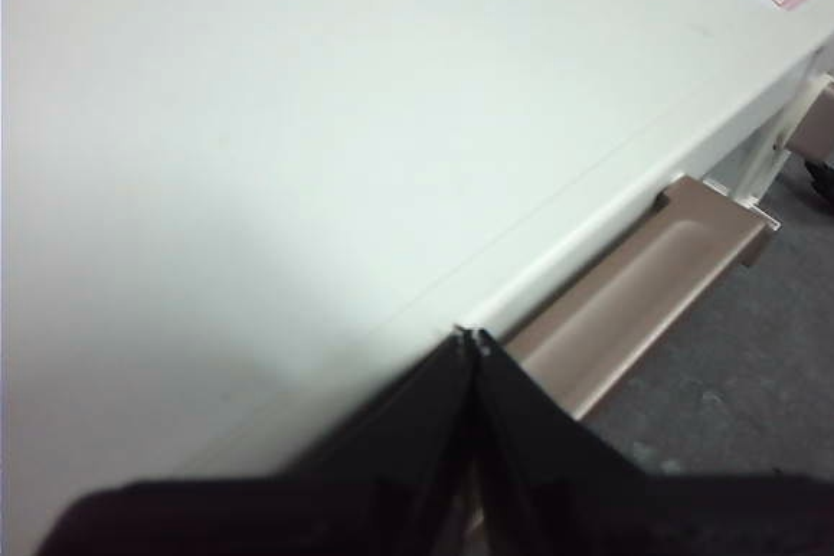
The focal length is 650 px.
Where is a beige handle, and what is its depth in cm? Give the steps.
Location: (634, 291)
Endpoints: (606, 257), (671, 322)
Size in the image = sqrt((671 - 606)^2 + (322 - 257)^2) = 92 px
Physical size: about 2.3 cm
Distance = focal length * physical size / size in the image = 650 * 2.3 / 92 = 16.2 cm
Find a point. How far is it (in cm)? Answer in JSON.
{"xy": [473, 342], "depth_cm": 12.2}
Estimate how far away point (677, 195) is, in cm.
18.6
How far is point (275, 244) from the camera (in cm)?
14.5
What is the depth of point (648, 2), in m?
0.226
